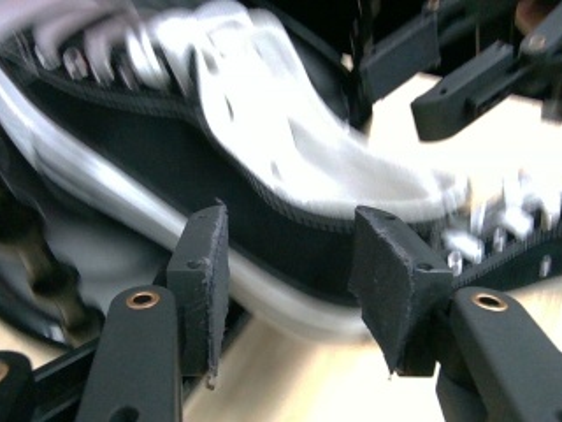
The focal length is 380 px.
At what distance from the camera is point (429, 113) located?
156 mm

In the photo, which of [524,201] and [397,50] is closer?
[397,50]

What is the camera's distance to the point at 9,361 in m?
0.052

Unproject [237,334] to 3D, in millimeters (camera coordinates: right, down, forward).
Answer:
(-31, 88, 268)

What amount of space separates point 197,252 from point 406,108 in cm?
44.7

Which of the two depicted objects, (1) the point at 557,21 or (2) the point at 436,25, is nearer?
(1) the point at 557,21

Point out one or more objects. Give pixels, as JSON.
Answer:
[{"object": "sneaker", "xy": [150, 132]}]

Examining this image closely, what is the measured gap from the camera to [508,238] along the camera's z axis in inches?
9.97

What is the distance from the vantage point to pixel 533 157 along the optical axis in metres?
0.409

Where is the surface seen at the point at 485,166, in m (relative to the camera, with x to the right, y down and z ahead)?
(0.208, -0.046, 0.400)

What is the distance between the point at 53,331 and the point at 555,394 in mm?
166

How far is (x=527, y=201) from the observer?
9.80 inches

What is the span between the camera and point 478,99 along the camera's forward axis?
0.507 ft

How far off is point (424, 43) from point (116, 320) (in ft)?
0.600

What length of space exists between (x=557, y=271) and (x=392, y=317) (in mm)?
247

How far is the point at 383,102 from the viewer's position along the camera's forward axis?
47.9 centimetres

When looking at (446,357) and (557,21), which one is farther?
(557,21)

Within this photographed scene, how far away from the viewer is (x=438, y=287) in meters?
0.074
